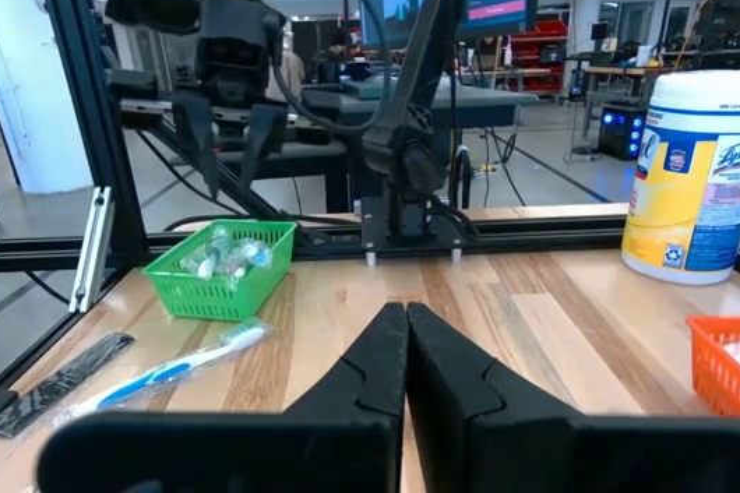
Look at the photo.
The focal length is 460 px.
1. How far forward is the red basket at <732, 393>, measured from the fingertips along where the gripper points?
14 centimeters
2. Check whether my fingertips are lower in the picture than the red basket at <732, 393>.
no
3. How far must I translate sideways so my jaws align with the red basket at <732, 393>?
23 centimeters right
